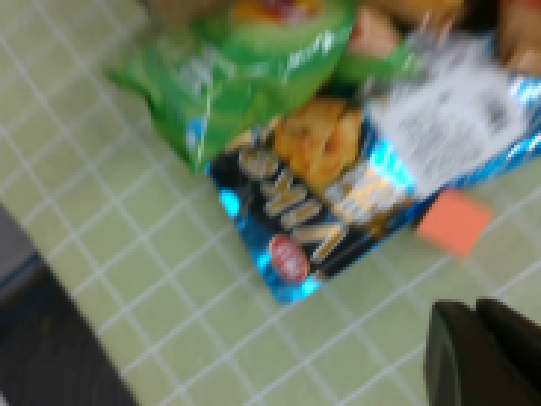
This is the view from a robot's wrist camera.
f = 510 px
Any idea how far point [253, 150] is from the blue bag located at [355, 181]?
Approximately 76 millimetres.

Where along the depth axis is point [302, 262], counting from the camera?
Approximately 349 millimetres.

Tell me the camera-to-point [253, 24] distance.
Approximately 311 millimetres.

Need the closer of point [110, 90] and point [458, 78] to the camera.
Point [458, 78].

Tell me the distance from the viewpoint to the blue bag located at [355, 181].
Approximately 336 millimetres.

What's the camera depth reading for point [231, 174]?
Approximately 362 millimetres.

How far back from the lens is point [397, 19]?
Approximately 340 millimetres.

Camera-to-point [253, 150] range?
Approximately 361 millimetres.

